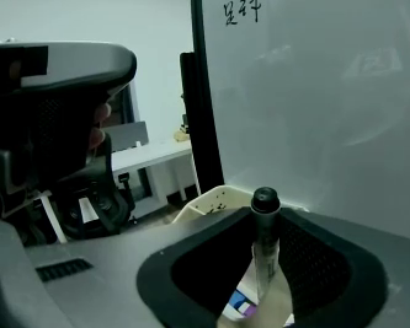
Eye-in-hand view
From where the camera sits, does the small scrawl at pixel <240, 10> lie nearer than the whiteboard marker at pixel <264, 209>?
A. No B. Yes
A

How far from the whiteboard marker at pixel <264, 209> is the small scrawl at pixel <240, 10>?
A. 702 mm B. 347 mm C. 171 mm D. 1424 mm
C

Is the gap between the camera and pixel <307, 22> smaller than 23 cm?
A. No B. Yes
B

